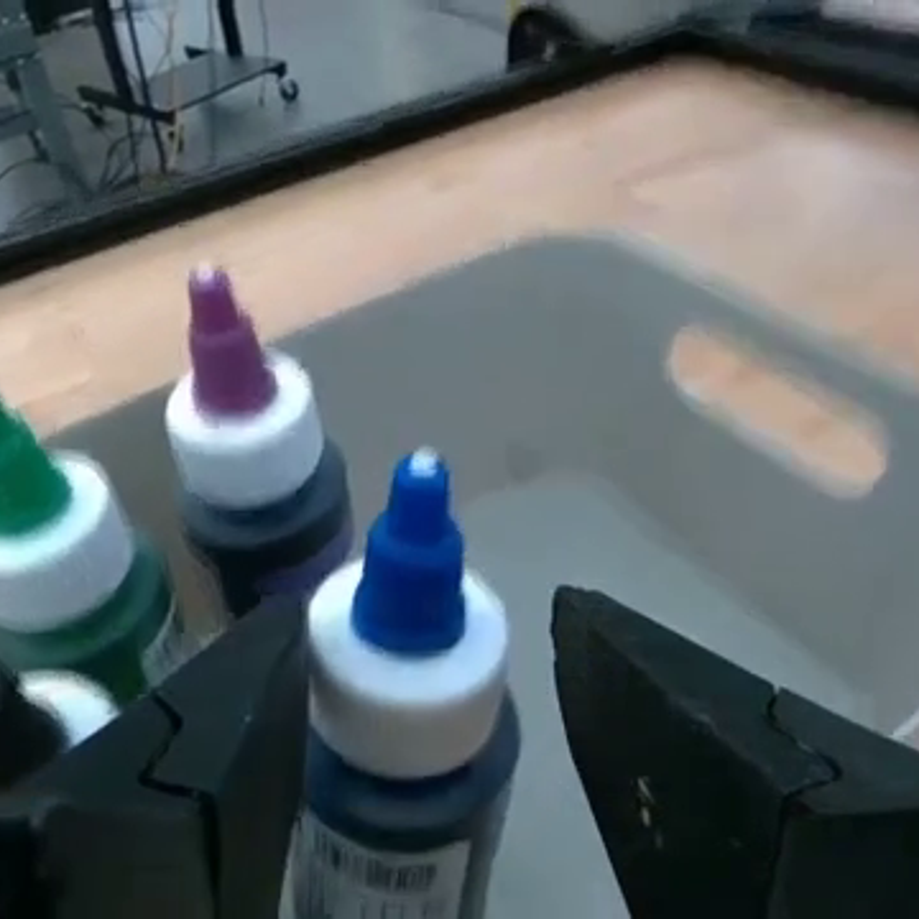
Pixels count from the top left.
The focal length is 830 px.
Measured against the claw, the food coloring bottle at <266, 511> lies left.
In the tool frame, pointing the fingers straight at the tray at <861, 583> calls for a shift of 10.2 cm right and 3.0 cm down.
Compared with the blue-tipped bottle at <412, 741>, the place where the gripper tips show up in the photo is higher.
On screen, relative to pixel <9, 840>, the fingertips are higher.
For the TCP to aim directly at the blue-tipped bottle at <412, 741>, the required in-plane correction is 0.3 cm left and 0.6 cm down.
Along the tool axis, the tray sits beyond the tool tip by 6.5 cm.
